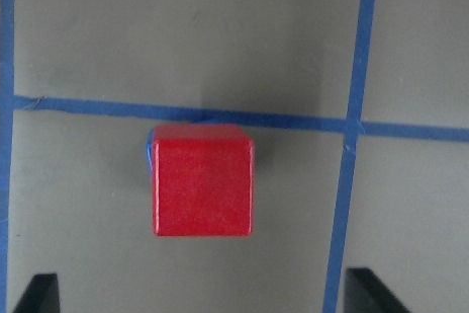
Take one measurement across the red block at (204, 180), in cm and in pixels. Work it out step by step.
Actual span ≈ 4.9 cm
Endpoints: (153, 180), (253, 180)
Apparent span = 253 - 153 = 100 px
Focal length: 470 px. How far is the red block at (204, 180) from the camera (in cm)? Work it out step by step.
Depth = focal length · actual span / apparent span = 470 · 4.9 / 100 = 23.0 cm
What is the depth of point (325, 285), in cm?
33.5
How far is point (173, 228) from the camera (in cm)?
23.1
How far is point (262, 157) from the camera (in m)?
0.323
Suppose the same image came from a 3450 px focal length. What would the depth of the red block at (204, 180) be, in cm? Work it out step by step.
Depth = focal length · actual span / apparent span = 3450 · 4.9 / 100 = 169.1 cm
